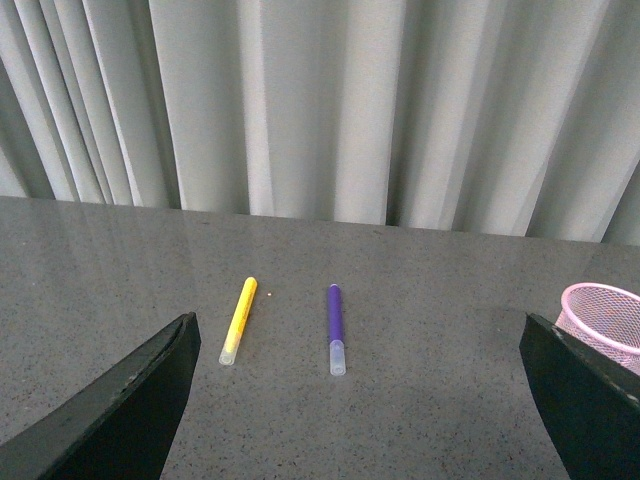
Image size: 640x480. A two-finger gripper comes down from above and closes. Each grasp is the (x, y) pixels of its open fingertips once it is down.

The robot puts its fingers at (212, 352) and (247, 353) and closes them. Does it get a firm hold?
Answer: No

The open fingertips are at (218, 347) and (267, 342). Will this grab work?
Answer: No

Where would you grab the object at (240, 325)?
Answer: [[227, 316], [257, 318]]

